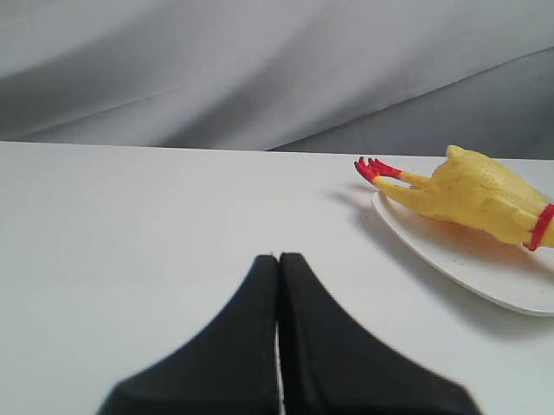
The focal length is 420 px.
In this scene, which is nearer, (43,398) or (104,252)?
(43,398)

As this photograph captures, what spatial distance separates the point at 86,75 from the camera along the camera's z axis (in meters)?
0.809

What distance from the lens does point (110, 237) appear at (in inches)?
18.33

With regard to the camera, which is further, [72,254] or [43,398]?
[72,254]

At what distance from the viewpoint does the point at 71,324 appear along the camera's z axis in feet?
1.165

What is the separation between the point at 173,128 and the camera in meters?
0.864

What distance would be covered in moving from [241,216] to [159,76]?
0.424m

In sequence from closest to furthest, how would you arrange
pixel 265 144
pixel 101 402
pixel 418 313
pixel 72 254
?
1. pixel 101 402
2. pixel 418 313
3. pixel 72 254
4. pixel 265 144

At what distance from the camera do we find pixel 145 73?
2.641ft

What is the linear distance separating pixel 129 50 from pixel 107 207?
1.263 ft

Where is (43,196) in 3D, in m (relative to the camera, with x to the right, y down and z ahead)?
(-0.291, 0.010, 0.540)

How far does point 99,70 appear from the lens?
80.2 centimetres

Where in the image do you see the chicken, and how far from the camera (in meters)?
(472, 194), 0.436 meters

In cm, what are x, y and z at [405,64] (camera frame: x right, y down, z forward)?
(24.5, -23.4, 80.7)

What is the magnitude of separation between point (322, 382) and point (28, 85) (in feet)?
3.036

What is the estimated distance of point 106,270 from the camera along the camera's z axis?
0.417 metres

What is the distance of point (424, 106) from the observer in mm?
856

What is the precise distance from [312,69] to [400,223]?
42.0 cm
